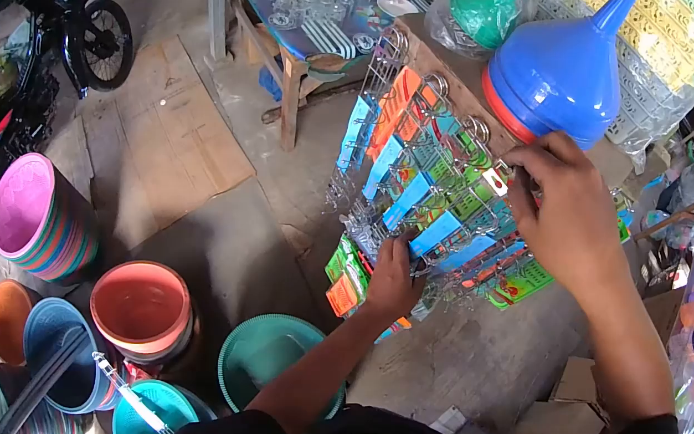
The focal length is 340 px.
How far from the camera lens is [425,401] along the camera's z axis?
1.305 metres

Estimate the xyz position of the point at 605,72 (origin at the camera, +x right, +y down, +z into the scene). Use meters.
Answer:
(0.236, -0.130, 0.228)

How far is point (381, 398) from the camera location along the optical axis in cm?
129.1

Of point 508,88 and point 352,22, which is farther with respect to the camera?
point 352,22

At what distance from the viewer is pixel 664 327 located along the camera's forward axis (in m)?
1.071

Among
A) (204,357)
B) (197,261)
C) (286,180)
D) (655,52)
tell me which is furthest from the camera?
(286,180)

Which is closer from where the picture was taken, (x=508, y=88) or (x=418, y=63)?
(x=508, y=88)

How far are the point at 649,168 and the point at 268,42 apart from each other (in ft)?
5.419

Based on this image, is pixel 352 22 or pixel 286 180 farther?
pixel 286 180

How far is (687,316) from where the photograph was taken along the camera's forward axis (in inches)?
34.16

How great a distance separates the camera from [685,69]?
0.189m

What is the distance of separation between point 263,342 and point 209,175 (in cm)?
79.8

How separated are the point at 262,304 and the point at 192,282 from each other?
1.012 ft

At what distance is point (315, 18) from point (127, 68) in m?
1.197

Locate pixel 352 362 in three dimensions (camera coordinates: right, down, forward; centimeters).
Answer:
(0.1, 19.7, 43.5)

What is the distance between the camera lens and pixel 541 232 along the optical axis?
0.226 m

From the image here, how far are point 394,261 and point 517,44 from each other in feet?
1.138

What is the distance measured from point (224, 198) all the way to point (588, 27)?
1452 millimetres

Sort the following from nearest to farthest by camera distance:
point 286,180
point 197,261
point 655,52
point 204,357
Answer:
point 655,52
point 204,357
point 197,261
point 286,180

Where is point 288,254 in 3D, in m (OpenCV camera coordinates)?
(-0.248, 0.158, 1.432)

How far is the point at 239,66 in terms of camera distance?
1.745 meters

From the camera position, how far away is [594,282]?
20.4 centimetres

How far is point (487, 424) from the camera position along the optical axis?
1234mm
